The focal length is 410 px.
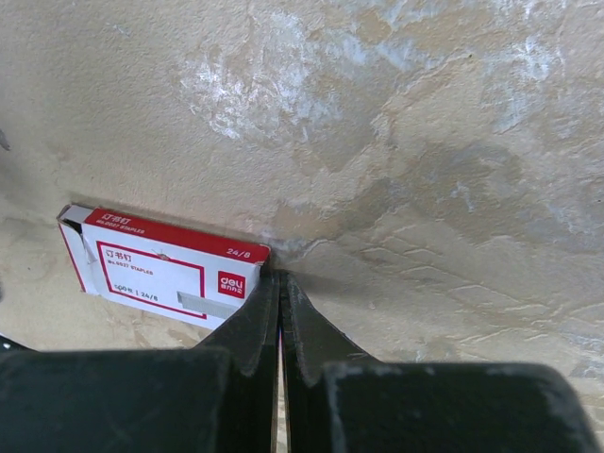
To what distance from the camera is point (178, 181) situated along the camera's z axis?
0.137 metres

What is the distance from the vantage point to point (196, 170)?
13.3 centimetres

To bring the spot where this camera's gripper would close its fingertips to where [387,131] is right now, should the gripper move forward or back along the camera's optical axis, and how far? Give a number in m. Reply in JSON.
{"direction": "back", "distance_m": 0.035}

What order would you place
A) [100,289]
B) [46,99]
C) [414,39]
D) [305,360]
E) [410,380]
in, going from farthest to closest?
1. [100,289]
2. [46,99]
3. [414,39]
4. [305,360]
5. [410,380]

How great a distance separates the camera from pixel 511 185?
0.370 feet

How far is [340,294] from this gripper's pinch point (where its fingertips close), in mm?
22

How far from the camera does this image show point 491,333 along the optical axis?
0.467 ft

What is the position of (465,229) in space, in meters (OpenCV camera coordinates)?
(0.048, 0.001, 0.123)

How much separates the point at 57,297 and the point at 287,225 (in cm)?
13.1

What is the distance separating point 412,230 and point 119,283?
0.361 feet

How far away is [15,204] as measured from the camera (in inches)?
6.38

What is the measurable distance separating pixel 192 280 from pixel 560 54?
0.124 m

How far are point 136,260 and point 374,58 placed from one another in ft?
0.343

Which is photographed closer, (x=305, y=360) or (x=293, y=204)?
(x=305, y=360)

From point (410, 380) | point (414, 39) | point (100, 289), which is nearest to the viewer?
point (410, 380)

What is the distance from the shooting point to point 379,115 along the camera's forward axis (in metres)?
0.110

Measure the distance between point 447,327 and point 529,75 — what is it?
0.086m

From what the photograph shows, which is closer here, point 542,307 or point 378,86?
point 378,86

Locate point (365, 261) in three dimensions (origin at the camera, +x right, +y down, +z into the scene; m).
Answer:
(0.021, 0.012, 0.138)

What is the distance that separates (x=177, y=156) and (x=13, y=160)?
71 millimetres

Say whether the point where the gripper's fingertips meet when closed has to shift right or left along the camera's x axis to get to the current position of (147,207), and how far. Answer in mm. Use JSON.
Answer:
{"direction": "left", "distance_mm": 48}

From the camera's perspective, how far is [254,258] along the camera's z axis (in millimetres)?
138

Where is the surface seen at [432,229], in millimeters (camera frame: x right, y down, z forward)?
(39, 1, 126)

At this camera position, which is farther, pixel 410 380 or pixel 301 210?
pixel 301 210

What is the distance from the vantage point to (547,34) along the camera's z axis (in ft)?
0.303

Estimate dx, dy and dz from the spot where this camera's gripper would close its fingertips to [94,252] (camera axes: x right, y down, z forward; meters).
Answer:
(-0.069, -0.019, 0.002)

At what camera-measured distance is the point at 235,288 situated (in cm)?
14.2
